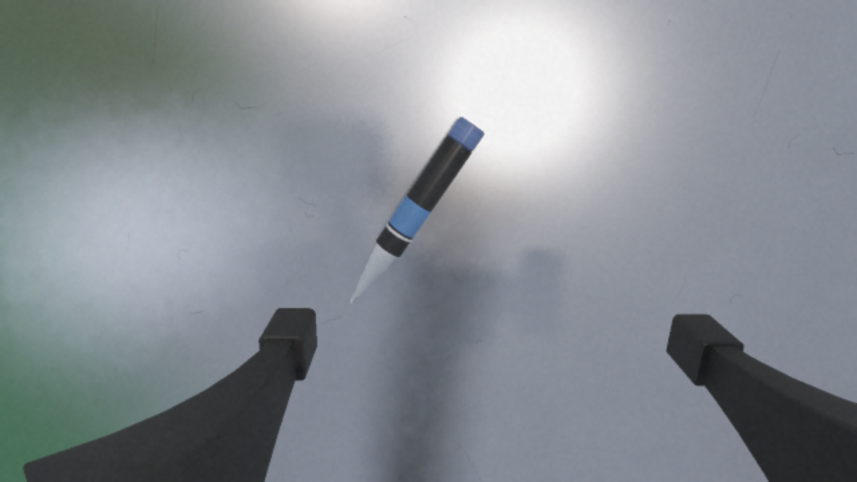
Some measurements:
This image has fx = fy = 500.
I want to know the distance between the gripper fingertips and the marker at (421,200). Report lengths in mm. Roughly 123mm.
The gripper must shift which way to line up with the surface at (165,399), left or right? It's left for the surface at (165,399).
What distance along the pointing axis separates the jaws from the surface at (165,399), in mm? It's 131mm.
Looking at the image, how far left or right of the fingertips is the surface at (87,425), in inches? Something like 8.7in left.
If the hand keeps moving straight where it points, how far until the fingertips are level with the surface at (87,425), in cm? I'd say 13.2cm.
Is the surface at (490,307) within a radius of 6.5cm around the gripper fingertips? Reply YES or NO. NO
